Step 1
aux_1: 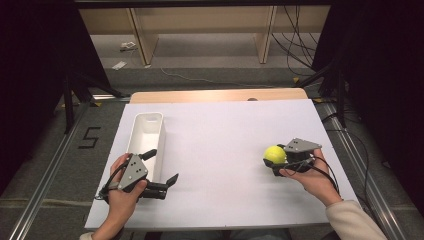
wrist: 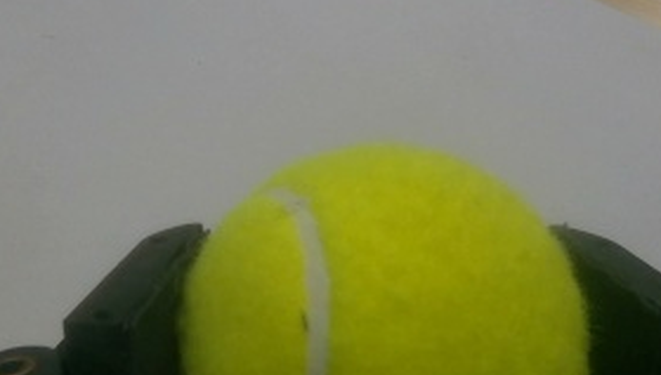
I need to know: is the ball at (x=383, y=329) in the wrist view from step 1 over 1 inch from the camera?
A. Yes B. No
A. Yes
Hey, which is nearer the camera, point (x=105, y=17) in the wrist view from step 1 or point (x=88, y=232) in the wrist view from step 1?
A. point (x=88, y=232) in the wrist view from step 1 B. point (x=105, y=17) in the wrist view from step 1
A. point (x=88, y=232) in the wrist view from step 1
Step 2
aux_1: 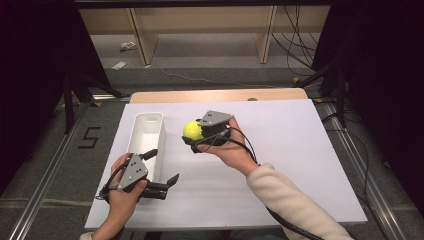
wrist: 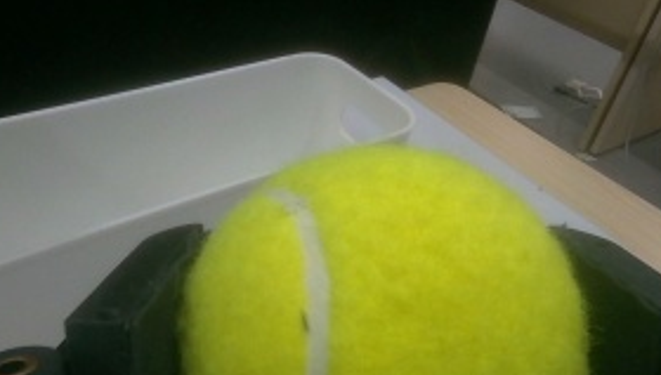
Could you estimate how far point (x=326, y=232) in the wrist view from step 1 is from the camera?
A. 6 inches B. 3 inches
B. 3 inches
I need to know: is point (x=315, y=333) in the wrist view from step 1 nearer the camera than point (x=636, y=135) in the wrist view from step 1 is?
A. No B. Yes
B. Yes
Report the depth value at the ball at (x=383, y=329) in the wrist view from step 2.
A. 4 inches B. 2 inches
B. 2 inches
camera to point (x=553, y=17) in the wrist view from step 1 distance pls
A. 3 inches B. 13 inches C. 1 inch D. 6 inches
B. 13 inches
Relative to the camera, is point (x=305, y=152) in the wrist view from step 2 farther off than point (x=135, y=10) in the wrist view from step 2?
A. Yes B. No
B. No
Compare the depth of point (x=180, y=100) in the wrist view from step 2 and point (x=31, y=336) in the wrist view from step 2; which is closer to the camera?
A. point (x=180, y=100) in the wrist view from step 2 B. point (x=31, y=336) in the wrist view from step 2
B. point (x=31, y=336) in the wrist view from step 2
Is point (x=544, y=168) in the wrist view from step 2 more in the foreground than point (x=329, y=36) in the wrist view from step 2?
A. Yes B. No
A. Yes
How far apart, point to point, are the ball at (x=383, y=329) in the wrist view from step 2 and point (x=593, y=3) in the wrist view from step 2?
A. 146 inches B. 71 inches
B. 71 inches
